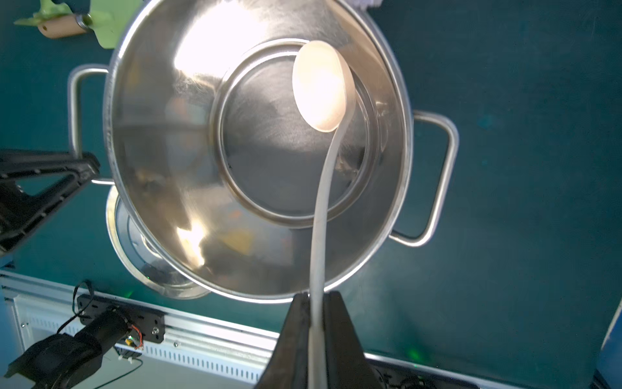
Compare the depth of the point at <346, 270> and the point at <540, 138>. Which is farther? Given the point at <346, 270> and the point at <540, 138>, the farther one from the lens is the point at <540, 138>.
Would the point at <148, 286> be more than 340mm from the camera in this shot? True or false? True
Which is at a greater distance from the camera, the point at <528, 88> or the point at <210, 336>? Comparing how far the point at <528, 88> and the point at <210, 336> are from the camera, the farther is the point at <210, 336>.
More than 700mm between the camera and the point at <556, 311>? True or false? False
I need the actual distance from the point at <540, 138> to the point at <210, 336>, not the on-screen one. [millimetres] The direct distance between the point at <540, 138> and the point at <210, 336> works out to 644mm.
